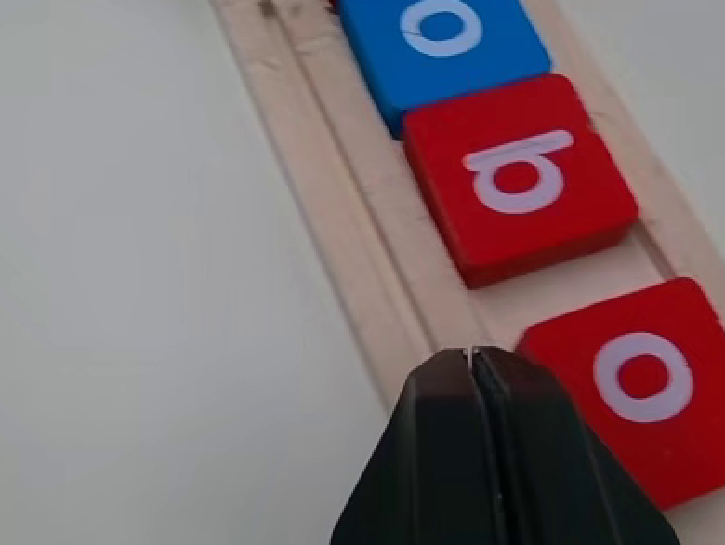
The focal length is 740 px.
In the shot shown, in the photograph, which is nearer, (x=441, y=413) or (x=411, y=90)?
(x=441, y=413)

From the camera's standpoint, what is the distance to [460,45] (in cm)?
12.3

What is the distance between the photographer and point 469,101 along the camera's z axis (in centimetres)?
11.9

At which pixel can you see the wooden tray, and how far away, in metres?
(322,212), 0.118 metres

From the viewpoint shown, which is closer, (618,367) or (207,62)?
(618,367)

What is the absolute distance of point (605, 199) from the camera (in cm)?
11.2

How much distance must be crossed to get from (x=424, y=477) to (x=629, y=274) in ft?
0.207

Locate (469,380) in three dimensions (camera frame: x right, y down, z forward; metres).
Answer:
(0.012, 0.012, 0.080)

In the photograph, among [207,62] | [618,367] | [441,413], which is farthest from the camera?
[207,62]

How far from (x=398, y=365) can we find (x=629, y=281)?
0.039 metres

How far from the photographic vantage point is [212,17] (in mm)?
144

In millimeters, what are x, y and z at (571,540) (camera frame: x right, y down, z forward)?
(18, 23, 60)

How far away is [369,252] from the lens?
0.377ft

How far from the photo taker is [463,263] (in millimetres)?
109

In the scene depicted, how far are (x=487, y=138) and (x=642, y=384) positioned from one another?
44 millimetres

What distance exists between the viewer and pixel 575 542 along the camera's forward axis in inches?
2.37

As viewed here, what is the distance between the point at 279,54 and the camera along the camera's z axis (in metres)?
0.129
